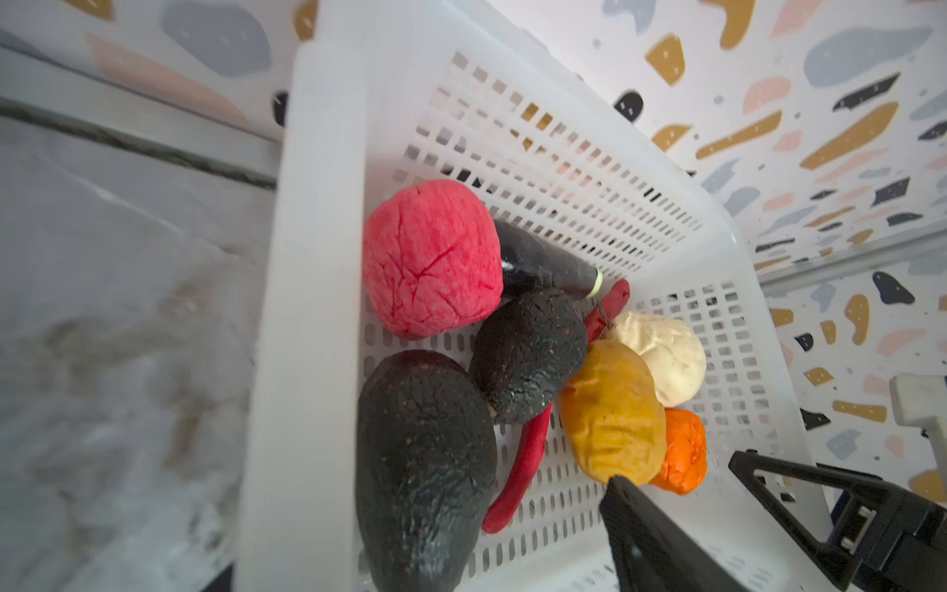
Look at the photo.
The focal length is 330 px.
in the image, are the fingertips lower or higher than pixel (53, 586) higher
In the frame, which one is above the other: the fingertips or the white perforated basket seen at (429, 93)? the white perforated basket seen at (429, 93)
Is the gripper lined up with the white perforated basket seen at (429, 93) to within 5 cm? no
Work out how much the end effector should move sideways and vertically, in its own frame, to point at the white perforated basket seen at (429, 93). left: 1.3 cm and up: 10.1 cm
